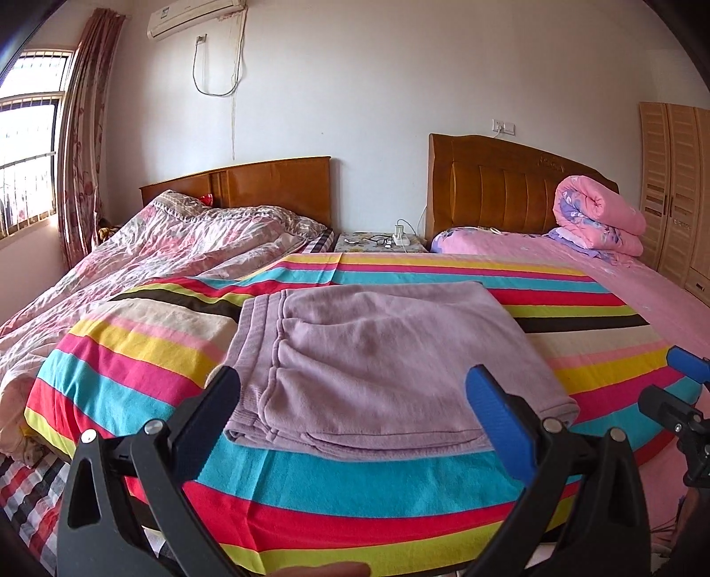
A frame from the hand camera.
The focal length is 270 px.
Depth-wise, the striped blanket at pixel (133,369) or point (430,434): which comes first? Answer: Point (430,434)
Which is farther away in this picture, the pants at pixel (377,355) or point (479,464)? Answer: The pants at pixel (377,355)
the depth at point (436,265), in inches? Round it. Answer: Approx. 23 inches
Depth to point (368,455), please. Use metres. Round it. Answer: Approx. 0.17 metres
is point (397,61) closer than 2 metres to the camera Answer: Yes
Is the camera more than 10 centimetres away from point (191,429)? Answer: No
